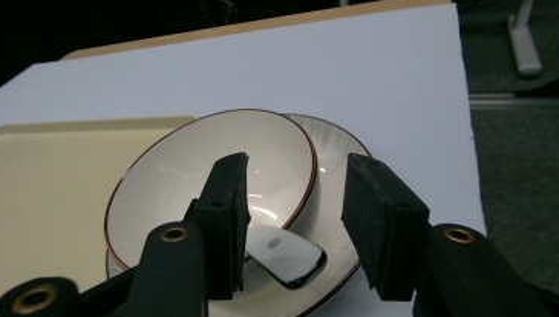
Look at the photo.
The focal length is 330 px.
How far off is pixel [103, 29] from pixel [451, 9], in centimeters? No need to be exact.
Roughly 126 centimeters.
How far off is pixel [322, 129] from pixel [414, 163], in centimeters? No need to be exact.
Roughly 7 centimeters.
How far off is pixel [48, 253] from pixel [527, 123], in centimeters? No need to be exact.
Roughly 142 centimeters.
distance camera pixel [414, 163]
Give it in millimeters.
Roughly 249 millimeters.
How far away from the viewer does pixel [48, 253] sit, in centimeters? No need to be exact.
Pixel [48, 253] sits about 27 centimeters away.
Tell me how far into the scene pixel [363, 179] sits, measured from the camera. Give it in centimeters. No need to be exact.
That's 9 centimeters.
